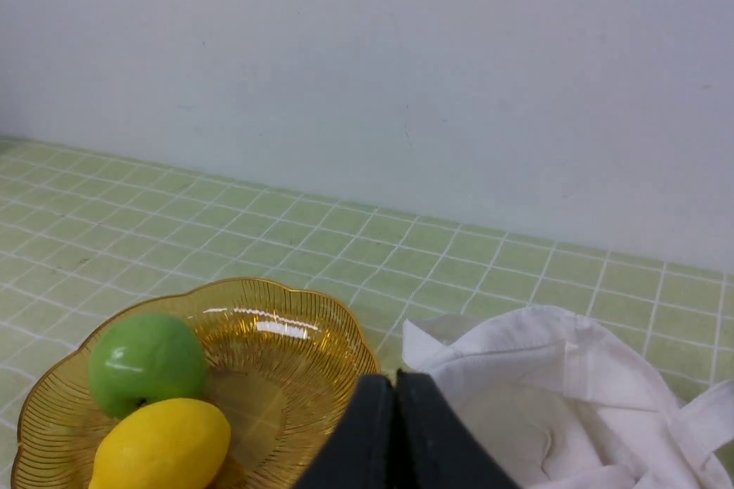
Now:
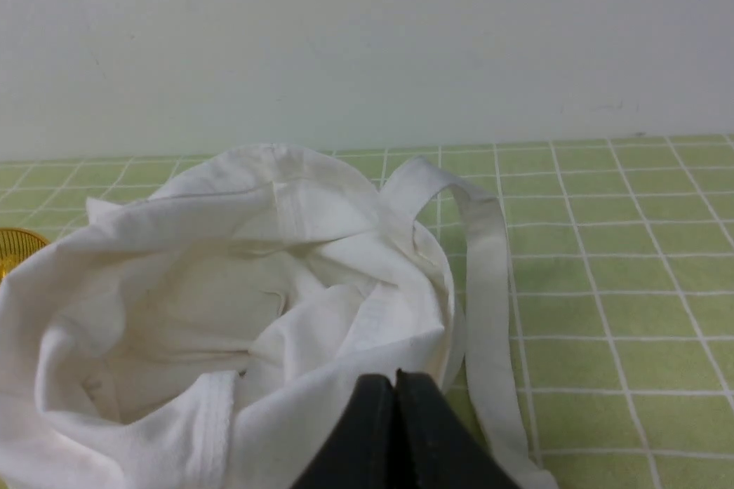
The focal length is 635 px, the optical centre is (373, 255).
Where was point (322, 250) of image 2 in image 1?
[598, 411]
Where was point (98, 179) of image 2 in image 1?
[387, 235]
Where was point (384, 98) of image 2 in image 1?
[675, 218]
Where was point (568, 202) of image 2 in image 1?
out of view
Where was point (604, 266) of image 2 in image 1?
out of view
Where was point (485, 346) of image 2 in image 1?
out of view
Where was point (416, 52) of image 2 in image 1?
[725, 185]
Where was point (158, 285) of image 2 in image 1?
hidden
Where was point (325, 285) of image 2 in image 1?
[594, 445]
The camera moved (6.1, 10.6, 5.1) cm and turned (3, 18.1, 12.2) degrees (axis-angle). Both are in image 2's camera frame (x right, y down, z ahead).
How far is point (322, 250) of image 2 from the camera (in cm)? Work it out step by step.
In image 1: (598, 411)
Lens distortion: small
With the camera's turn undone = (598, 411) rotated by (-3, -18.1, -12.2) degrees = (421, 407)
Shift in y = 407 − 250 = 157 px
Pixels from centre = 407 − 255 = 152 px
Depth = (focal length × move down − pixels from centre × move ahead) / shift = (635 × 10.6 − 152 × 5.1) / 157 = (6731 − 775.2) / 157 = 5955.8 / 157 = 37.9 cm
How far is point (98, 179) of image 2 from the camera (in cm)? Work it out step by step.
In image 1: (387, 235)
Lens distortion: small
With the camera's turn undone = (387, 235) rotated by (-3, -18.1, -12.2) degrees = (181, 288)
Shift in y = 288 − 179 = 109 px
Pixels from centre = 288 − 255 = 33 px
Depth = (focal length × move down − pixels from centre × move ahead) / shift = (635 × 10.6 − 33 × 5.1) / 109 = (6731 − 168.3) / 109 = 6562.7 / 109 = 60.2 cm
